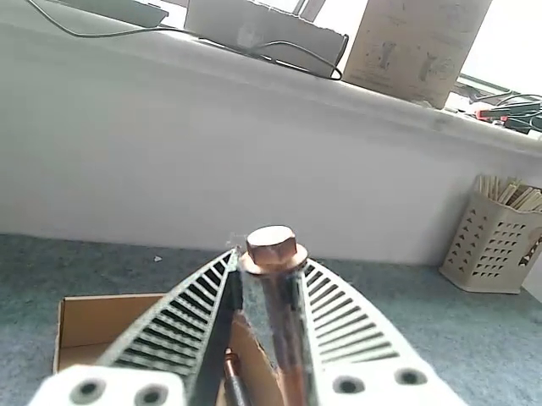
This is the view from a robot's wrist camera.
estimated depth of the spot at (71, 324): 32.0 cm
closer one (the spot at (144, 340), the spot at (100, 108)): the spot at (144, 340)
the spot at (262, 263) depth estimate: 11.8 cm
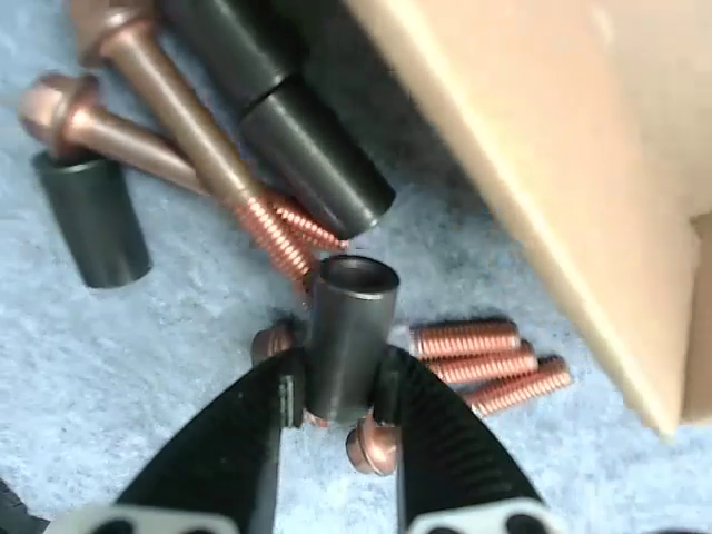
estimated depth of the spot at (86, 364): 16.9 cm
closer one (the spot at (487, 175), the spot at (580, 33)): the spot at (487, 175)
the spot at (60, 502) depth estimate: 22.5 cm
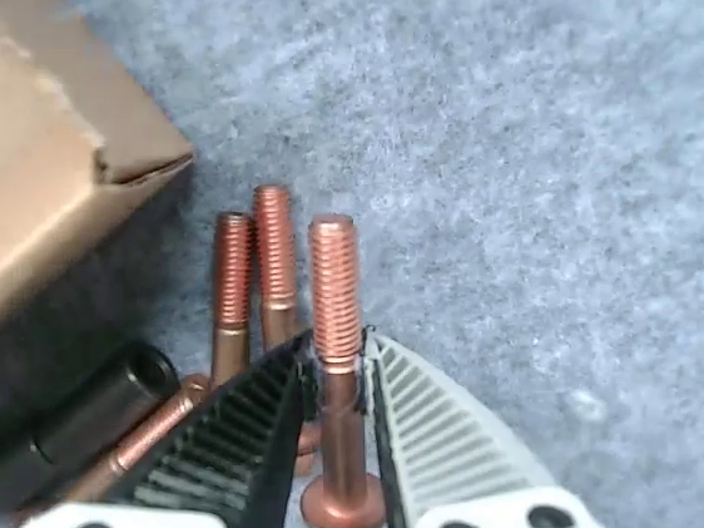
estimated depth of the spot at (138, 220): 14.3 cm
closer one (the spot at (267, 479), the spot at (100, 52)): the spot at (267, 479)
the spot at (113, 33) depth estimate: 12.9 cm
